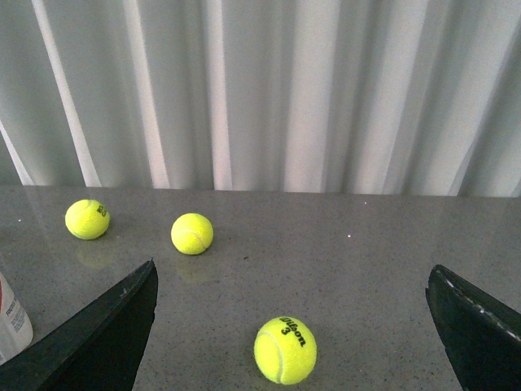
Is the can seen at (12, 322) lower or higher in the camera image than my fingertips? lower
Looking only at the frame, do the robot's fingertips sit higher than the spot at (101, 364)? yes
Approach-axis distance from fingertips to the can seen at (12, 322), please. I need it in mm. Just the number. 161
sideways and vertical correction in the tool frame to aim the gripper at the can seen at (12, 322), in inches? left by 11; down by 9
